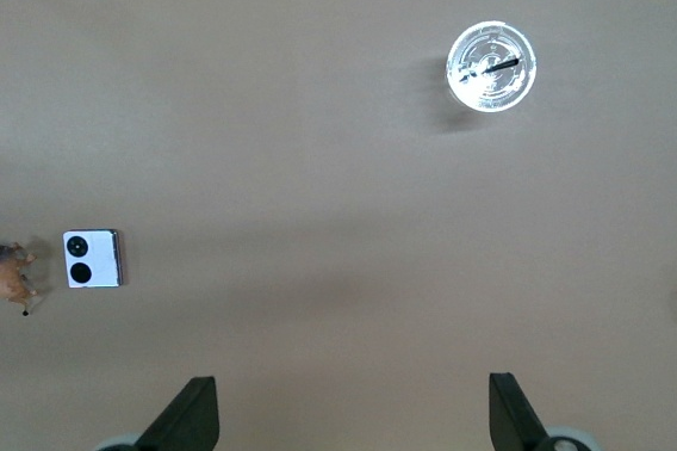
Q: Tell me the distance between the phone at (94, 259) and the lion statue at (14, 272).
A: 12.1 cm
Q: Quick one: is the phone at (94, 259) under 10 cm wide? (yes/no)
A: yes
